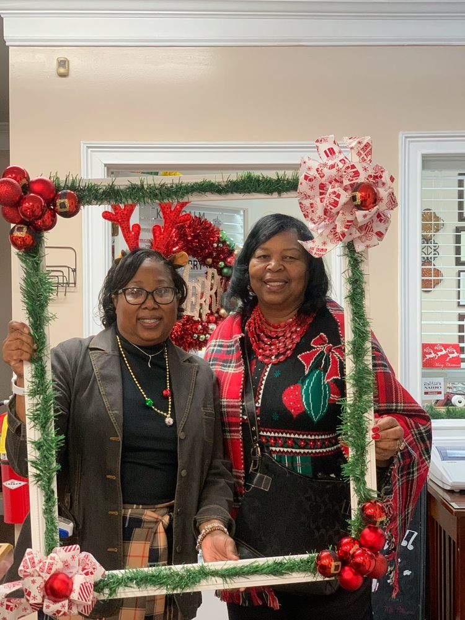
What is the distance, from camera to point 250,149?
269cm

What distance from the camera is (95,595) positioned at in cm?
110

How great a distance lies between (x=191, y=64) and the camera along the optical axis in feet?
8.82

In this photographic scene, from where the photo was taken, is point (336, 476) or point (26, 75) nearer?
point (336, 476)

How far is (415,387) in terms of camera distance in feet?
9.03

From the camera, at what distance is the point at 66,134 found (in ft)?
8.70

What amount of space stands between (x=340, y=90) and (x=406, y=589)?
2.18 metres

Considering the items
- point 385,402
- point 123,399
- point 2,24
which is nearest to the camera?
point 123,399

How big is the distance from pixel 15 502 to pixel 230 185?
122cm

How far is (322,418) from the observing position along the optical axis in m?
1.27

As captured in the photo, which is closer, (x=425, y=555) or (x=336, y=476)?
(x=336, y=476)

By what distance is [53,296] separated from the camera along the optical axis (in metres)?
1.22

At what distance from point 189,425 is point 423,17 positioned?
2.34m

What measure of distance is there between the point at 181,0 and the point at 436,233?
5.14ft

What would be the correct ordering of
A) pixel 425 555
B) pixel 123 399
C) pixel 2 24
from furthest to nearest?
pixel 2 24, pixel 425 555, pixel 123 399

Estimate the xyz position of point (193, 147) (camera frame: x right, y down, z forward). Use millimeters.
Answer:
(-177, -730, 2676)

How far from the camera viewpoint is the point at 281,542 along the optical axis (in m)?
1.22

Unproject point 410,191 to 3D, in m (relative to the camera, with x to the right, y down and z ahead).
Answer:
(0.81, -0.54, 2.71)

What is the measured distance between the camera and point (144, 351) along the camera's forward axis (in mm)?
1197

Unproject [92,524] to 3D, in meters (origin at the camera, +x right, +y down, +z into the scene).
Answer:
(-0.27, 0.42, 1.16)

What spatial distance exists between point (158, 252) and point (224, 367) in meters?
0.29

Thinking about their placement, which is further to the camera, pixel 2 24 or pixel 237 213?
pixel 2 24

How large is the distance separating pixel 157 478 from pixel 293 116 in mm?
2014
